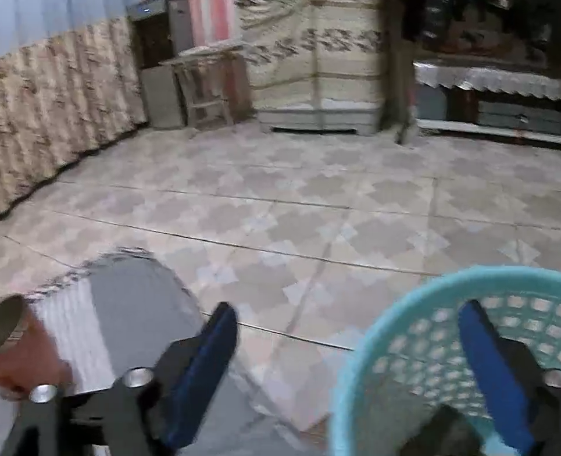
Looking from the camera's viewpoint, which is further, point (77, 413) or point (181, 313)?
point (181, 313)

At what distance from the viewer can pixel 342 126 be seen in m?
1.903

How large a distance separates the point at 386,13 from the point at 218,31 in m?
1.323

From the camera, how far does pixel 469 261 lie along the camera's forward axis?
95.2cm

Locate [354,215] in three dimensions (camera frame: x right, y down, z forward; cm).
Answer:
(26.0, -4.4, 125.2)

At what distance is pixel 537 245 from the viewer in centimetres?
93.4

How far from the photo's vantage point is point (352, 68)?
1.693m

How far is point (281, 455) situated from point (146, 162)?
212.4cm

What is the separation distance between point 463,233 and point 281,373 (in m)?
0.733

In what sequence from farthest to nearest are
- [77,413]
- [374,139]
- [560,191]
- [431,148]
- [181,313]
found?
[374,139]
[431,148]
[560,191]
[181,313]
[77,413]

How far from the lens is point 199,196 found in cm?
156.4

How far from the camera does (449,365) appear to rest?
0.288 metres

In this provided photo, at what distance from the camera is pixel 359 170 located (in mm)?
1536

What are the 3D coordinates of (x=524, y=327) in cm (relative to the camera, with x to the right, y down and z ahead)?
(20.8, 9.0, 25.2)

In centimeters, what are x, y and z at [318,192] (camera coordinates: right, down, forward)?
(15.2, -14.3, 142.8)

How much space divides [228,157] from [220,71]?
78.1cm

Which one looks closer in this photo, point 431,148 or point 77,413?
point 77,413

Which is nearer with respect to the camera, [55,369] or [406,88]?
[55,369]

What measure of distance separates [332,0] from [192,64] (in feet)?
3.809

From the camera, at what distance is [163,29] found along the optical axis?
2234 mm

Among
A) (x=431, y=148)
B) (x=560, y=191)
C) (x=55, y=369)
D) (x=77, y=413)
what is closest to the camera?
(x=77, y=413)

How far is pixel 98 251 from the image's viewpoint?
132.1 centimetres

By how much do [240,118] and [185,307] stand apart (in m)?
2.318
